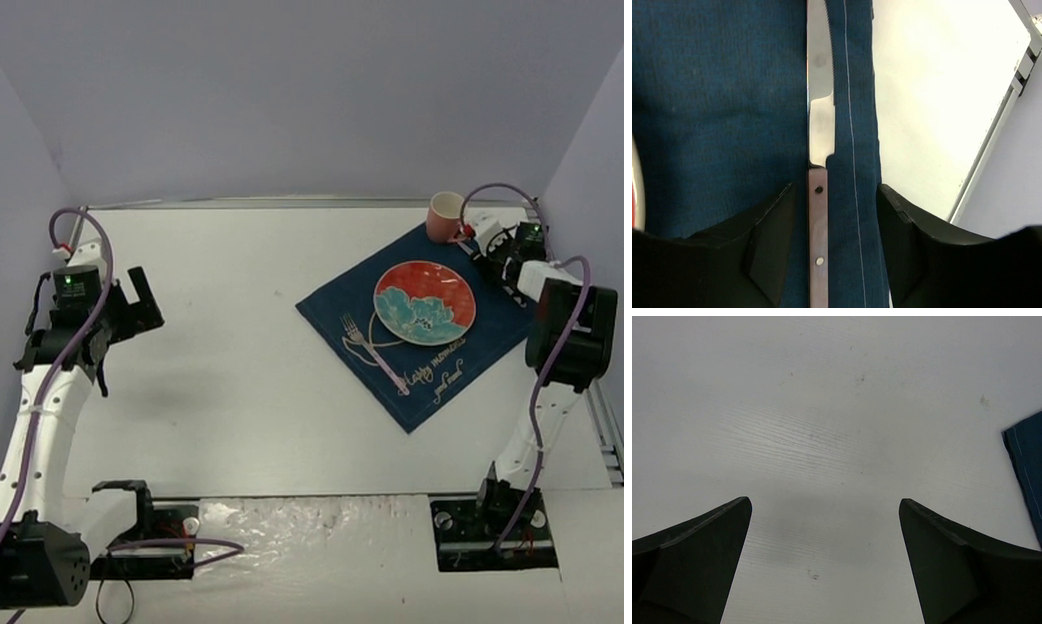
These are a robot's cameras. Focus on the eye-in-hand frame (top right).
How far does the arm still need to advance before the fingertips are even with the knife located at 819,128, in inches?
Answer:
~1.1 in
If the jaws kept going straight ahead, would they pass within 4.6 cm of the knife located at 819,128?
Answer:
yes
